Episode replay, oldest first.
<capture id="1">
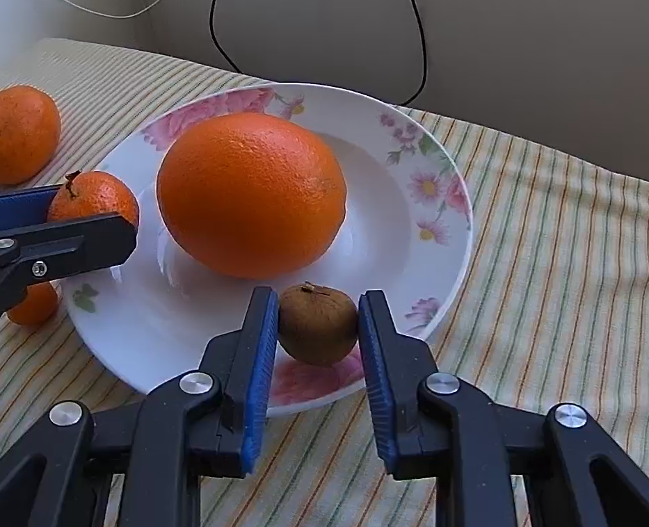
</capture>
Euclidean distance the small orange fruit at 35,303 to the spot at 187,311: 7.5 cm
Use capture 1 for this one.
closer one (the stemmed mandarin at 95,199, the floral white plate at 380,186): the stemmed mandarin
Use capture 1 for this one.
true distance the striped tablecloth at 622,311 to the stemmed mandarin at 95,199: 22.5 cm
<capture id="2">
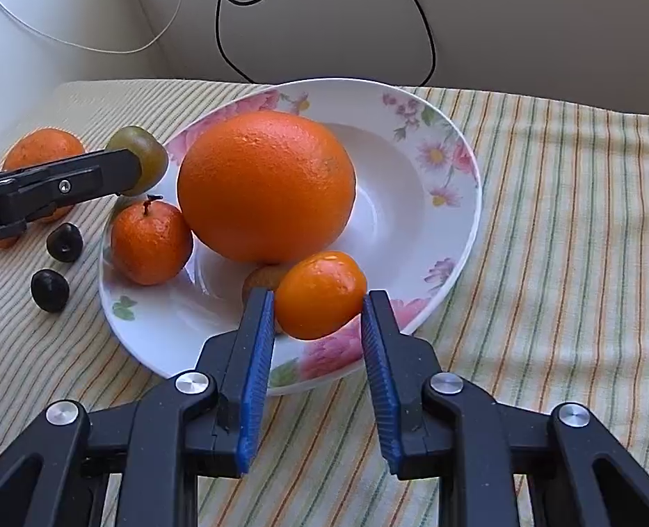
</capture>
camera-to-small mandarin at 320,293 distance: 11.6 cm
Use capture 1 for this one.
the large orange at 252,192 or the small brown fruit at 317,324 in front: the small brown fruit
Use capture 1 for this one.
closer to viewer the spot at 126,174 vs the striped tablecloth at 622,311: the striped tablecloth at 622,311
